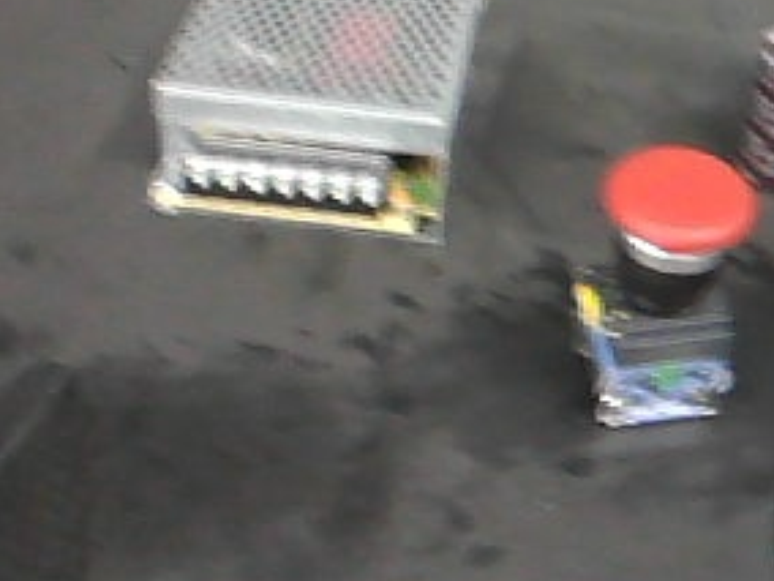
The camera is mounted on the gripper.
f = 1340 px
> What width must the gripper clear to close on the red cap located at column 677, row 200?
About 1.6 in
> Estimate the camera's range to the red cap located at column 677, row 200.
About 13.8 in
